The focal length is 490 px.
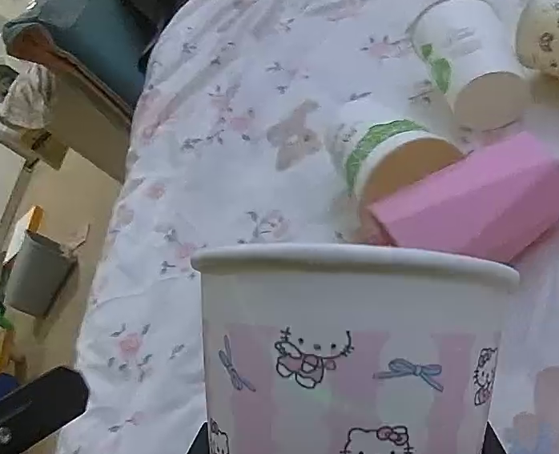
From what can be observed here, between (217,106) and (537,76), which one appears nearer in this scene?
(537,76)

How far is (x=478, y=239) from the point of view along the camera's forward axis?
0.217 m

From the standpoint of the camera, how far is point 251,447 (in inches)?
3.12

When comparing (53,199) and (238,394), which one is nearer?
(238,394)

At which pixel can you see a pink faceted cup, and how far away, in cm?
[470, 211], 21.9 cm

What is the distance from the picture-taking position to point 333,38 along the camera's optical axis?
46.6cm

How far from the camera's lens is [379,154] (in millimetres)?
255

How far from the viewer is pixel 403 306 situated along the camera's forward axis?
0.073m

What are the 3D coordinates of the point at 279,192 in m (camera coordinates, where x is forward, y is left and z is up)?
(0.386, 0.001, 0.027)

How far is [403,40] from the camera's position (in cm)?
41.2

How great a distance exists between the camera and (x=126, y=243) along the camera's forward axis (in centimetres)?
44.7

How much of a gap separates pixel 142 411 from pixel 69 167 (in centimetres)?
209.0

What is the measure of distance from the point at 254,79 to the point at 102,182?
4.828ft

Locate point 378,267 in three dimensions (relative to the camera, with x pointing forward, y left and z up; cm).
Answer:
(7.3, -1.5, -0.6)

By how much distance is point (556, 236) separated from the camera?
0.781 feet

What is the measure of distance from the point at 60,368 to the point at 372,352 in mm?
126

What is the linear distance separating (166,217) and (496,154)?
29.9cm

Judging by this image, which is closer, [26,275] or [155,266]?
[155,266]

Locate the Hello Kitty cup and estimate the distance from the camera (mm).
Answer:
(350, 439), 73 mm
